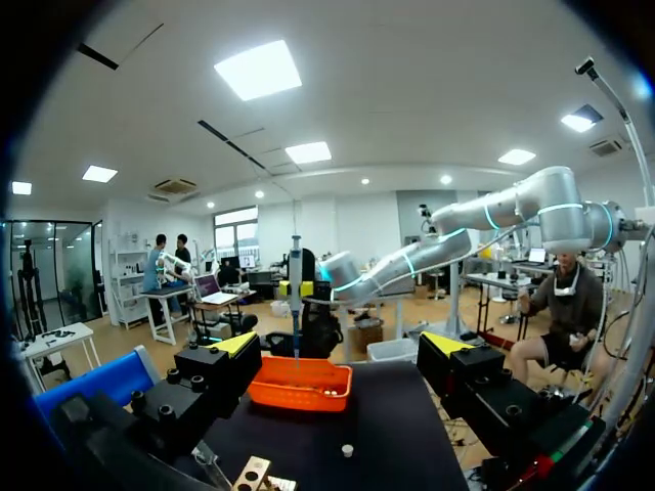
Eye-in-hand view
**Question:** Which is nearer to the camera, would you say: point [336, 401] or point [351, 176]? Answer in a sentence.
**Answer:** Looking at point [336, 401] and point [351, 176], what sits nearer the lens is point [336, 401].

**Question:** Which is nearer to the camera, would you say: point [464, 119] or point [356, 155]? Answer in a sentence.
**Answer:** Looking at point [464, 119] and point [356, 155], what sits nearer the lens is point [464, 119].

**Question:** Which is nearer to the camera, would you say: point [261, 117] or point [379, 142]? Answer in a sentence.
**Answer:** Looking at point [261, 117] and point [379, 142], what sits nearer the lens is point [261, 117].

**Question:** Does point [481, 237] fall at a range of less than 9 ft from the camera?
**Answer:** No

